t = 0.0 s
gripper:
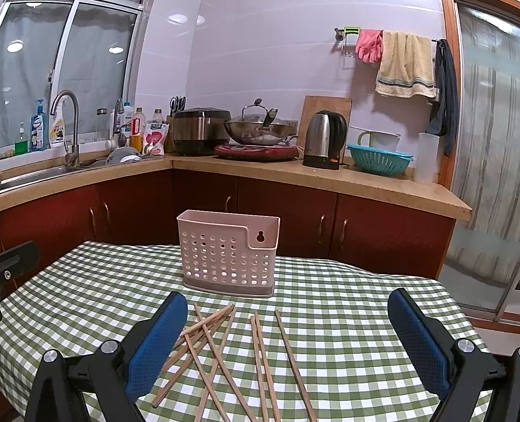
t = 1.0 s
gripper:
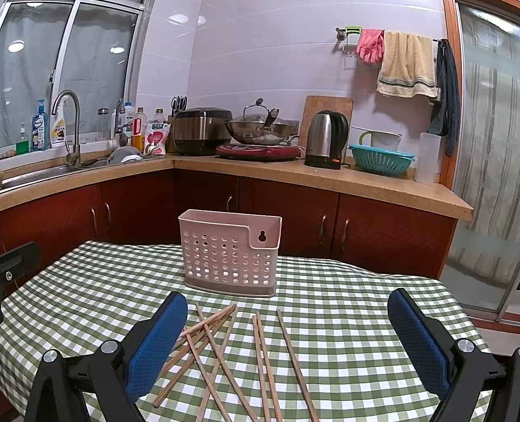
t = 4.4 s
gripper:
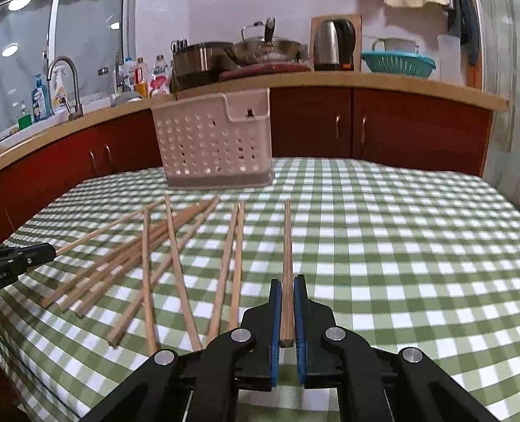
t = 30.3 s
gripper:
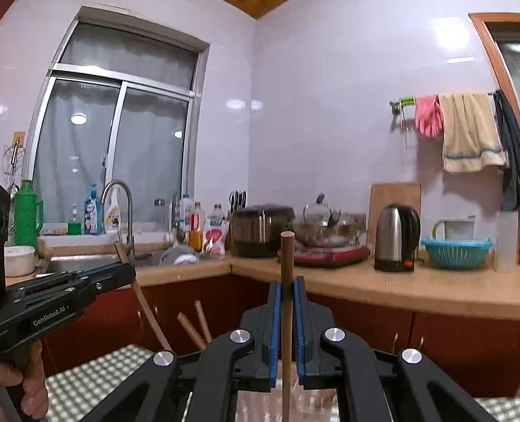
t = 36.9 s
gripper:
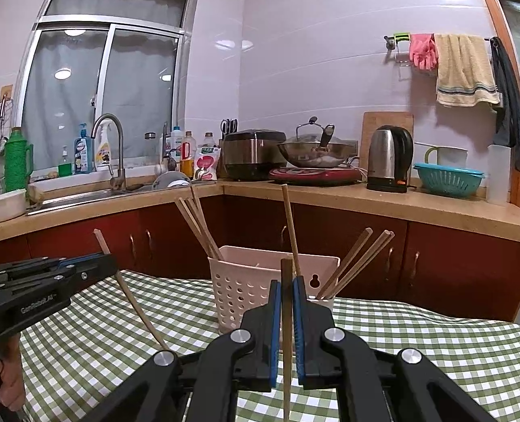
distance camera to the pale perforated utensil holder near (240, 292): 13.4in
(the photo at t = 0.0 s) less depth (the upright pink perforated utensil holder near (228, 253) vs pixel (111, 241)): The upright pink perforated utensil holder near (228, 253)
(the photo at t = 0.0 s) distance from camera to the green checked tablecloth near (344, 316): 15.7in
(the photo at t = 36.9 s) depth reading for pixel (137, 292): 20.4in
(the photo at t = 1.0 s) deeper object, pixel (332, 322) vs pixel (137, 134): Pixel (137, 134)
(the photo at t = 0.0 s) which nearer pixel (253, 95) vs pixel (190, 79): Pixel (253, 95)
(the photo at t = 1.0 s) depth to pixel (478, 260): 42.8in
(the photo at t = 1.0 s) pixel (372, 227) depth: 26.9in
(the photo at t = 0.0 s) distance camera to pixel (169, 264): 21.7in
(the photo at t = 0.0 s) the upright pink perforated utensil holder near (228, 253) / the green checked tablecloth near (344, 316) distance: 9.4in
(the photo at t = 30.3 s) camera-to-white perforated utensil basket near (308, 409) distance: 10.0in
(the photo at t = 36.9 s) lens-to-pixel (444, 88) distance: 29.0in
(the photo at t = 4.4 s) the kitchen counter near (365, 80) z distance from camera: 20.1in
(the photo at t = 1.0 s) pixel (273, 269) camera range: 17.5in
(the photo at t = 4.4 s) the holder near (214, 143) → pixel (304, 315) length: 12.3in
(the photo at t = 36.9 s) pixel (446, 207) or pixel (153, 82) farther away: Pixel (153, 82)
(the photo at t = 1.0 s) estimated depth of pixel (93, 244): 24.2in
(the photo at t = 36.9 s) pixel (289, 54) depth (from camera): 53.0in
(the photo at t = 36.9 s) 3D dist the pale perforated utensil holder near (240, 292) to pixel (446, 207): 20.8in
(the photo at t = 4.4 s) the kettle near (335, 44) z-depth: 27.0in
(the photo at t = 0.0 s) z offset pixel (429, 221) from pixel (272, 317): 7.2in
